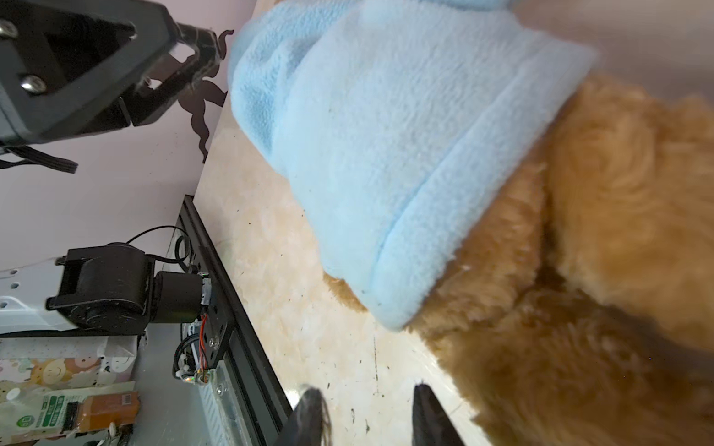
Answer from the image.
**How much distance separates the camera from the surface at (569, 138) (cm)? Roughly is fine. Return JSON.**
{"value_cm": 8}

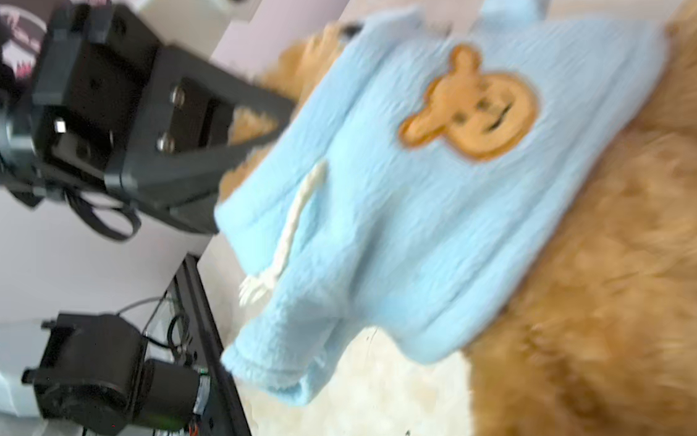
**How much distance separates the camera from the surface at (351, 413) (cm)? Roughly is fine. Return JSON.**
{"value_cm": 28}

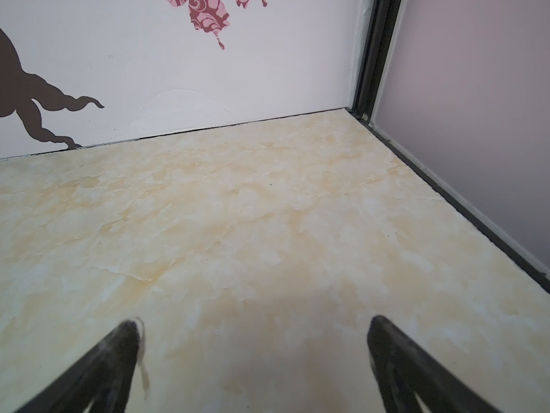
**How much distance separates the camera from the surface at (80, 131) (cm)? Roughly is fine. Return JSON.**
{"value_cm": 40}

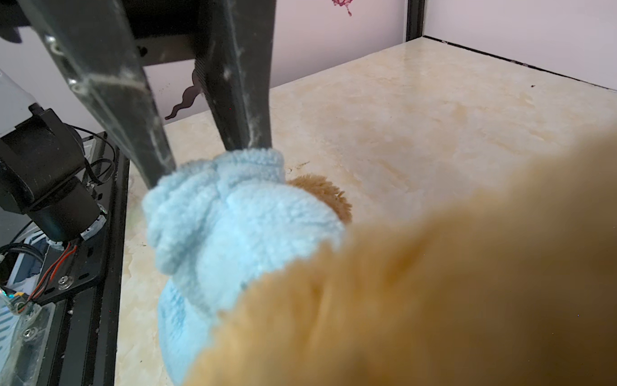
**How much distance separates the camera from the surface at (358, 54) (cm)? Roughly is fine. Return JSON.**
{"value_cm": 78}

